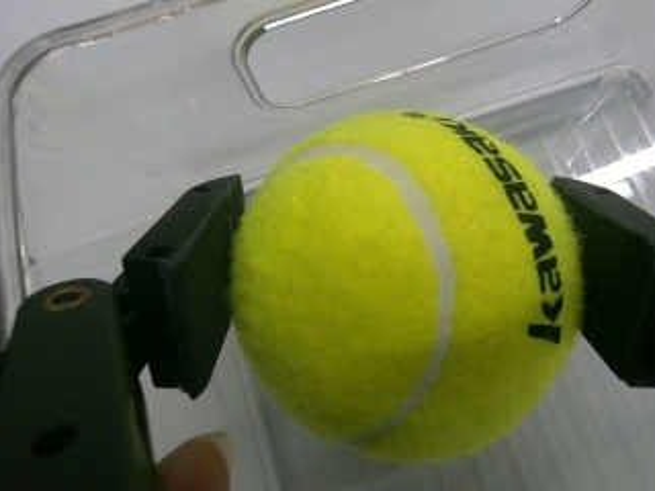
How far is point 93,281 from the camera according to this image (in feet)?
0.266

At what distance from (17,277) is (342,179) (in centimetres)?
12.8

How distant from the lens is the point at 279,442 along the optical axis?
122 millimetres

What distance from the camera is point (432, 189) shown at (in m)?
0.075

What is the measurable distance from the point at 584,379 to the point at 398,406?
0.070 meters

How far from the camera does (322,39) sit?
15.2cm

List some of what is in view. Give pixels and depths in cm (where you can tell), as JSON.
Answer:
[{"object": "yellow tennis ball", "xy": [404, 287], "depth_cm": 7.2}, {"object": "clear tray", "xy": [119, 123]}]

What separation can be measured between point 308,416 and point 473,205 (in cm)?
5.0

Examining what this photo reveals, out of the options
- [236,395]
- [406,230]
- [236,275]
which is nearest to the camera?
[406,230]

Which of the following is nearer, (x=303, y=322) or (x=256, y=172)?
(x=303, y=322)

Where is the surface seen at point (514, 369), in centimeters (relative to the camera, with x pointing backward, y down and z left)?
(-7.6, 2.2, -3.3)

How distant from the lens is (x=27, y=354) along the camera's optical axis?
0.065 m

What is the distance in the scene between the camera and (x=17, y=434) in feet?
0.176

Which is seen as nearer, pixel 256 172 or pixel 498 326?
pixel 498 326

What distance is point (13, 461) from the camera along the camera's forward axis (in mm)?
51

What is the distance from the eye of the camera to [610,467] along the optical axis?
0.358 ft

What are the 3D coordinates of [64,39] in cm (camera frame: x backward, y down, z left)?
(-17.4, -7.7, 9.8)

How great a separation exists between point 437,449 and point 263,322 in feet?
0.134
